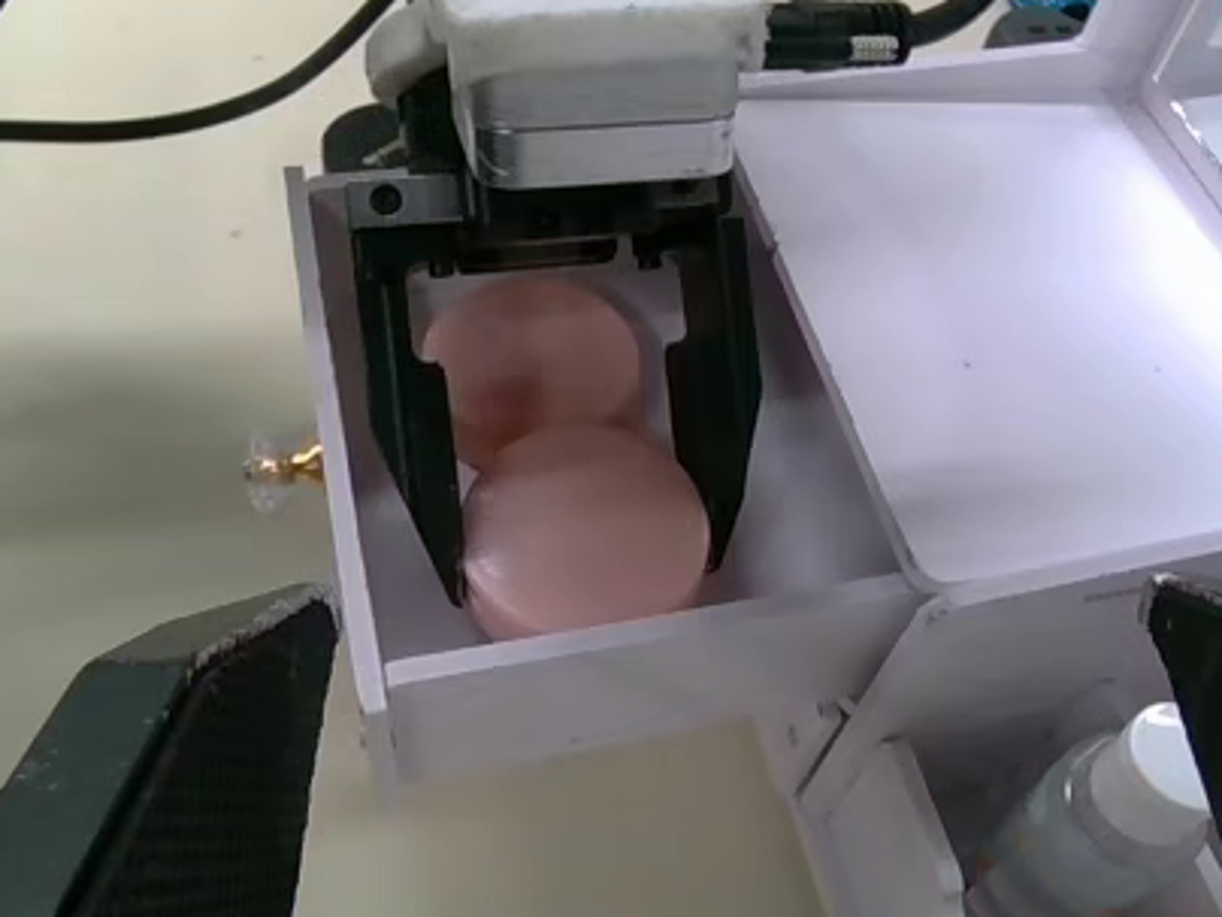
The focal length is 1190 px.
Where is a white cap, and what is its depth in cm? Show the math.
Pixel: (1144, 785)
Opposite edges: (1125, 727), (1163, 842)
Size in pixels = √((1163 − 1125)² + (842 − 727)²) = 121 px
Physical size ≈ 2.2 cm
Depth = focal length × physical size / size in pixels = 1190 × 2.2 / 121 = 21.6 cm
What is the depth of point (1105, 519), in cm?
24.4
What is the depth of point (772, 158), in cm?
29.8
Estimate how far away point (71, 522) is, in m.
0.346
